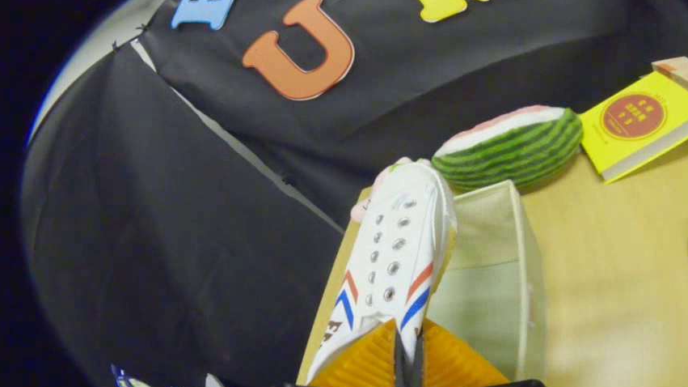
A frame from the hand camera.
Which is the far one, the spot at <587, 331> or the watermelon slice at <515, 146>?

The watermelon slice at <515, 146>

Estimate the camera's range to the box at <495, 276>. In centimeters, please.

30.2 cm

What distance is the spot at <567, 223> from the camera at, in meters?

0.278 m

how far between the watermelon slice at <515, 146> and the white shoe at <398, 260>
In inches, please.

12.5 in

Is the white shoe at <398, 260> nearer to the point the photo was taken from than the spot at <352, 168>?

Yes

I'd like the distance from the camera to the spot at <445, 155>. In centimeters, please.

42.3 cm

